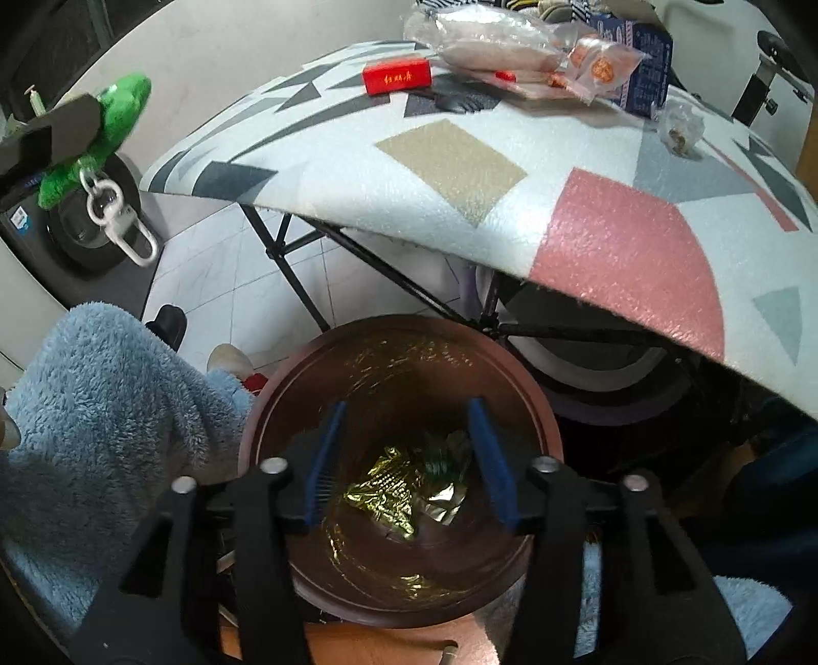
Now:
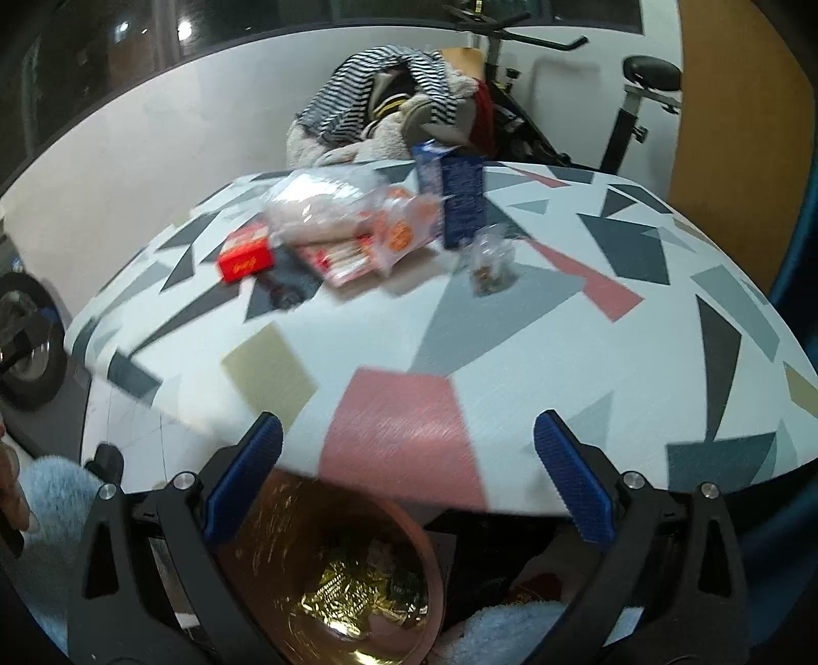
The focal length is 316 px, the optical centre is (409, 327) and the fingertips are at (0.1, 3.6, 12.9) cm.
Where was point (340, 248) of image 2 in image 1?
[522, 74]
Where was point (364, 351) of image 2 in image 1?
[575, 158]
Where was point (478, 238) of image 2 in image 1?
[669, 106]
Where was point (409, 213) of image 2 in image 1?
[611, 55]
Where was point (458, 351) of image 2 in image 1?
[674, 189]
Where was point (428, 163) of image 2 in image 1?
[612, 29]
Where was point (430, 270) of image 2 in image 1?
[620, 121]
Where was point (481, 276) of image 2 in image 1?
[678, 138]
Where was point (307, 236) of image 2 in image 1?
[485, 56]
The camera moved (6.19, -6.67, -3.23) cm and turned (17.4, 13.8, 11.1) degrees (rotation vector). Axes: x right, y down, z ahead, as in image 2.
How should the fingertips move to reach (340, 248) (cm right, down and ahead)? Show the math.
Match in image 1: (522, 74)
Lens distortion: too large to triangulate
Depth ≈ 24.9 cm
Right of the camera ≈ -5.7 cm
Down from the camera ≈ -6.5 cm
From the fingertips = (right, down, depth) - fingertips = (-5.7, -6.5, 24.9) - (0.1, 3.6, 12.9) = (-5.8, -10.1, 12.0) cm
If I closed now, would that point be between the fingertips? no
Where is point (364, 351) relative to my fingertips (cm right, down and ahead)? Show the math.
Match in image 1: (575, 158)
Lens distortion: too large to triangulate
Depth ≈ 19.1 cm
Right of the camera = (x - centre x) × depth / focal length = (364 - 409) × 19.1 / 316 = -2.7 cm
Down from the camera = (y - centre y) × depth / focal length = (351 - 327) × 19.1 / 316 = 1.5 cm
From the fingertips = (right, down, depth) - fingertips = (-2.7, 1.5, 19.1) - (0.1, 3.6, 12.9) = (-2.8, -2.1, 6.2) cm
If I closed now, would that point be between the fingertips? no
